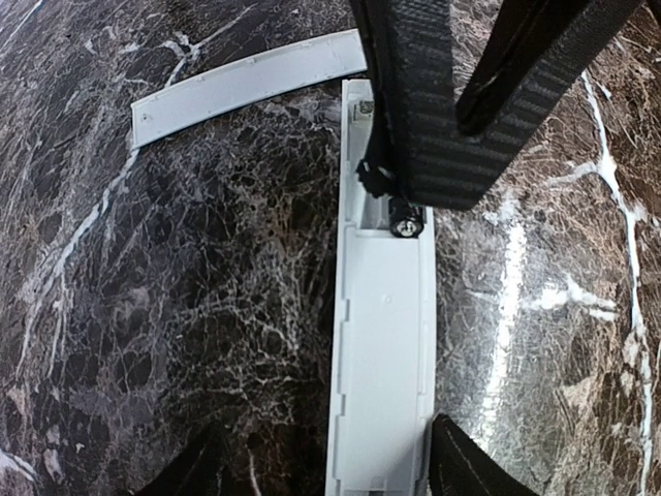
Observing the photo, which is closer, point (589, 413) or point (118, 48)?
point (589, 413)

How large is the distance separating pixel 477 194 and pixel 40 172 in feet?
0.663

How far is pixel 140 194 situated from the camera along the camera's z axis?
0.449ft

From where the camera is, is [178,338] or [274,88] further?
[274,88]

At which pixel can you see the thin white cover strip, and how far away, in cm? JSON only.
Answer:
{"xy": [248, 84], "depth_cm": 14.6}

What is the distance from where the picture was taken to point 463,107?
61mm

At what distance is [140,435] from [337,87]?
0.165 metres

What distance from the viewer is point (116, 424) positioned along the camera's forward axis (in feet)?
0.365

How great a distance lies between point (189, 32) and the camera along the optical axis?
165 mm

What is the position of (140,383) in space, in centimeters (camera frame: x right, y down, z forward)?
(-6.8, 5.1, 11.6)

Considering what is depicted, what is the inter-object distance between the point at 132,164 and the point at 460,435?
16.1 centimetres

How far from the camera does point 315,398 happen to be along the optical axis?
11.2cm

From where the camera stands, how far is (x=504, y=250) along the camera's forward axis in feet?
0.399

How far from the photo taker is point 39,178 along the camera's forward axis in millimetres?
145

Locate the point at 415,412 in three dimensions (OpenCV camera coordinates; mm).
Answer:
(26, 44, 87)

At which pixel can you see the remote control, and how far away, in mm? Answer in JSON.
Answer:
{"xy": [384, 341], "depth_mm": 93}

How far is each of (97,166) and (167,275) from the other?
0.071 metres

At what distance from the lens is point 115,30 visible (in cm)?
17.4

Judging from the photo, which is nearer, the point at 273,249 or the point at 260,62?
the point at 273,249
